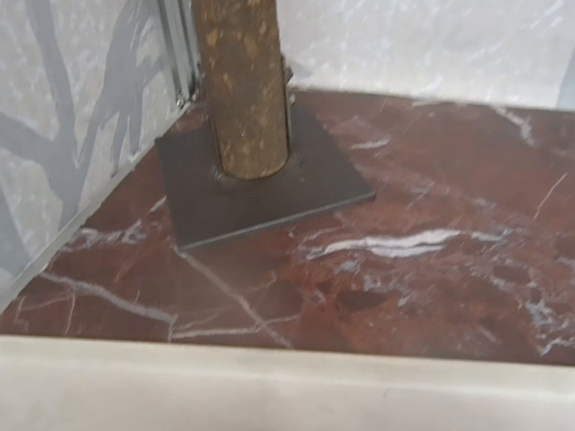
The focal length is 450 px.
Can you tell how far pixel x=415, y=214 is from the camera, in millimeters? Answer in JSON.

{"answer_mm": 316}

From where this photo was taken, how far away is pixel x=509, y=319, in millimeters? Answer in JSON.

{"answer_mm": 253}

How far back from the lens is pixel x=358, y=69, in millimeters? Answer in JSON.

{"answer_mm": 476}

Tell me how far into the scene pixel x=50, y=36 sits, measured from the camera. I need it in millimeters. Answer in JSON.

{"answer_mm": 355}

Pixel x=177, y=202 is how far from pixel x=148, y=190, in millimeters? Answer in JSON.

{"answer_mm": 32}

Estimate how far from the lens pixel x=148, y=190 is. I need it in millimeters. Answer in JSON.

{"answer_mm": 348}

